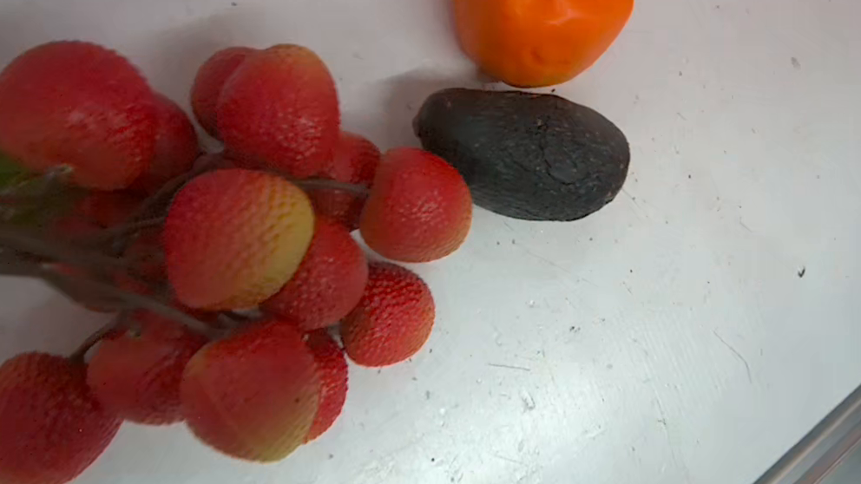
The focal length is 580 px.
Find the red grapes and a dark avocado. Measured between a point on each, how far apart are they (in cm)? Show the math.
Red grapes: pixel (223, 254), depth ≈ 15.2 cm
Dark avocado: pixel (525, 154), depth ≈ 23.2 cm
Offset across the image ≈ 8.6 cm
Depth offset = 23.2 - 15.2 = 8.0 cm
Total distance = sqrt(offset across the image^2 + depth offset^2) = sqrt(8.6^2 + 8.0^2) = 11.7 cm
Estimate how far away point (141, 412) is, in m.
0.175
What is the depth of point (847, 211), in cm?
37.2
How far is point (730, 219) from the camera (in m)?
0.332
